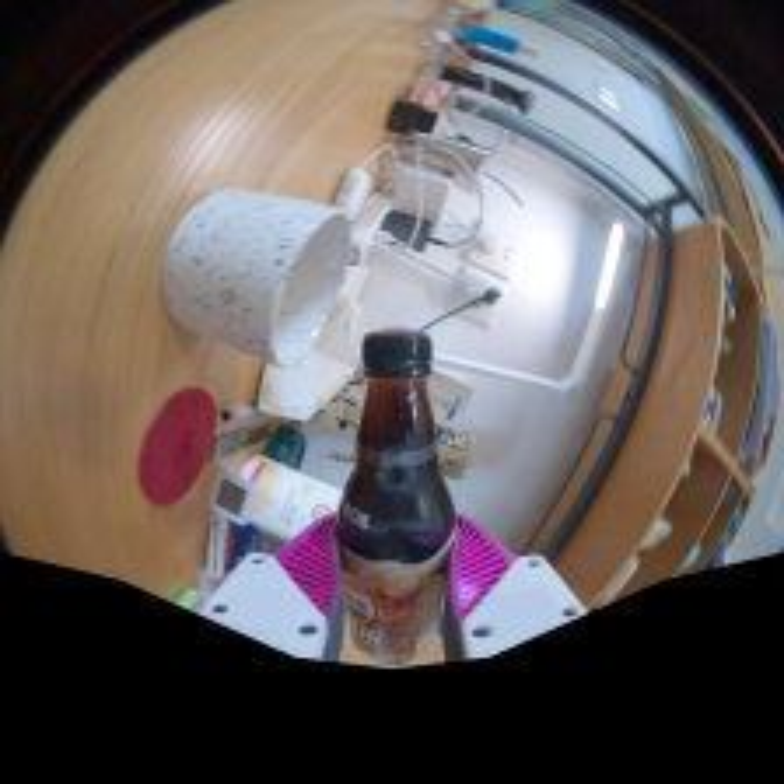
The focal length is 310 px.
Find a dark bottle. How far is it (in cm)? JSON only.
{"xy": [397, 516], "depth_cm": 9.7}
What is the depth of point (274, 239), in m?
0.094
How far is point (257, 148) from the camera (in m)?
0.112
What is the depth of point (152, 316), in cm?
10.5
